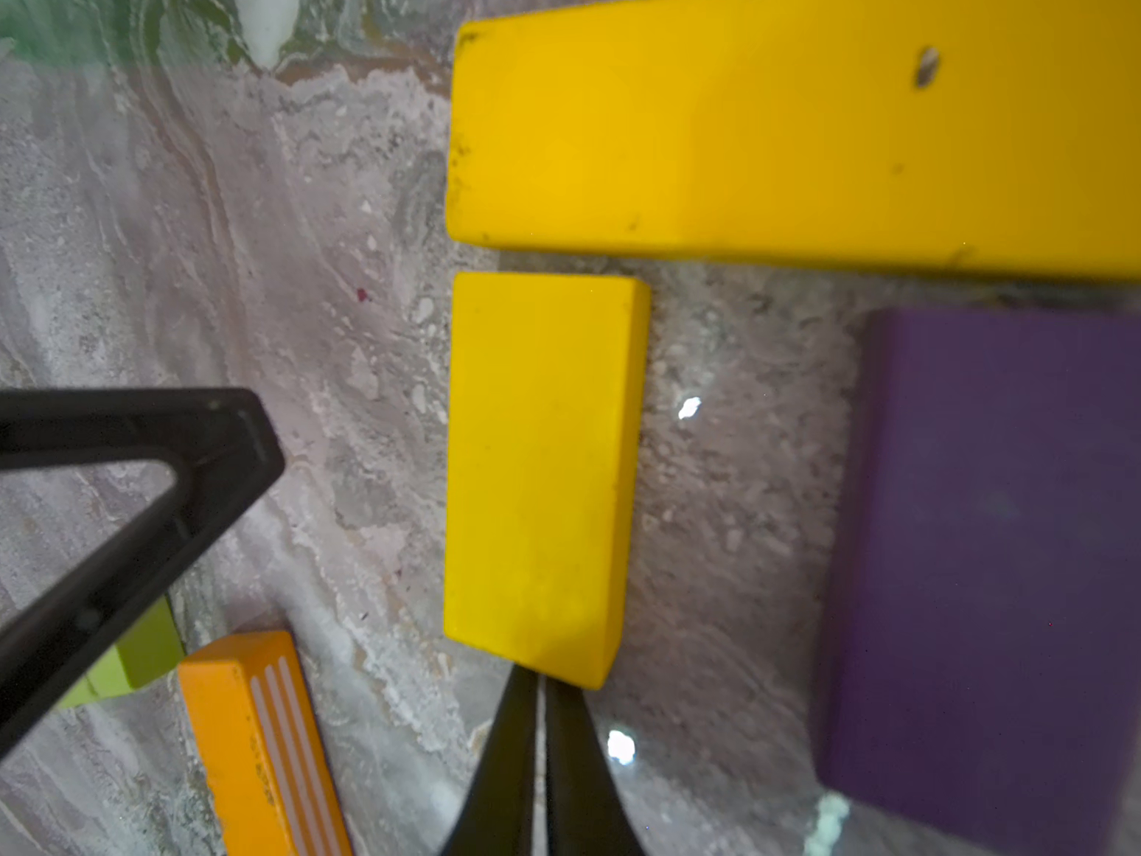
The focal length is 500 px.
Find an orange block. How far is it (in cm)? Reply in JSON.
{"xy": [256, 738], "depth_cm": 11.7}
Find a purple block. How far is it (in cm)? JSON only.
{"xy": [1015, 562], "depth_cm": 5.5}
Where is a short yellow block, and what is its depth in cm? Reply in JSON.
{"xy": [540, 469], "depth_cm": 7.8}
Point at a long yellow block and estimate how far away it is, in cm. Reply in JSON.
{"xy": [822, 124], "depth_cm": 5.7}
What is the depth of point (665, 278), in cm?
8.1
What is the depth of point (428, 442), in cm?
10.5
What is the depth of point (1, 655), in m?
0.064
